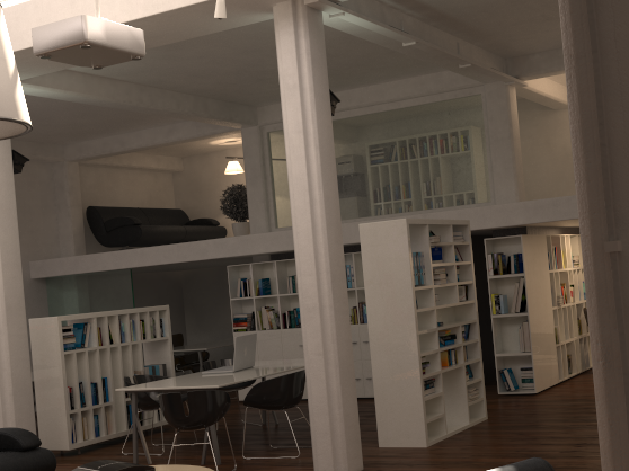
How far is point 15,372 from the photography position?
1280 centimetres

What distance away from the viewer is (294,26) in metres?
10.5

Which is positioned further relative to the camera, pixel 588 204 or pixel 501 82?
pixel 501 82

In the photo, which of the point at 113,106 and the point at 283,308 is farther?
the point at 283,308

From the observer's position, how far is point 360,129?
17525 millimetres

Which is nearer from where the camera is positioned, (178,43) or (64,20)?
(64,20)

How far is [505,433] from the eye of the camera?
39.7ft

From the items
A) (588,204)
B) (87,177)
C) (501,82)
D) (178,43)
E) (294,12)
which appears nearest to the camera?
(588,204)

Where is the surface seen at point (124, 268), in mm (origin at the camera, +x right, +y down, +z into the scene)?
(-3563, 629, 18844)

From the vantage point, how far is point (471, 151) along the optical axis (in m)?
16.5

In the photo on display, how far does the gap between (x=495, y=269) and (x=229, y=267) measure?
5.09m

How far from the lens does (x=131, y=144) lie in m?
19.9

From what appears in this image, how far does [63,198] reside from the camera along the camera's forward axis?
20.8 meters

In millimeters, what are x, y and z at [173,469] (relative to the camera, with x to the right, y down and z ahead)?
(-1201, 1987, 8453)

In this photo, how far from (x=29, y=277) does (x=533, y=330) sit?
402 inches

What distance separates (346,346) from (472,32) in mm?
5622

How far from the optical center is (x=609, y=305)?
265 cm

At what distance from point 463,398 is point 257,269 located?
6.17 m

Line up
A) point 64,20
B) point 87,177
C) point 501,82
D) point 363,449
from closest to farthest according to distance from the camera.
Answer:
point 64,20 < point 363,449 < point 501,82 < point 87,177

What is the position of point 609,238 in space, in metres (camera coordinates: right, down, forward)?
(0.78, 0.01, 2.62)

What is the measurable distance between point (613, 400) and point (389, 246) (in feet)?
30.2

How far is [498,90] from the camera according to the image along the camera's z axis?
16066mm

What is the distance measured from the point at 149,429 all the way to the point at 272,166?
551cm
